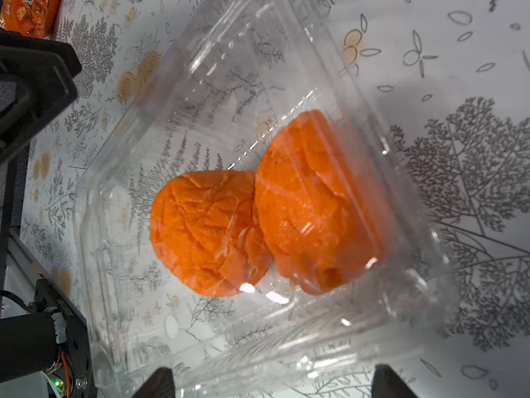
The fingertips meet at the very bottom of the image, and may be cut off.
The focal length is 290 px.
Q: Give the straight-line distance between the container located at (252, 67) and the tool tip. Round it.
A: about 17 centimeters
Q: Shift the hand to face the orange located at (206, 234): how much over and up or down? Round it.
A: left 3 centimeters; up 2 centimeters
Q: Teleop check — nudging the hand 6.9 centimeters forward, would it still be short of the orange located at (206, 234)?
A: no
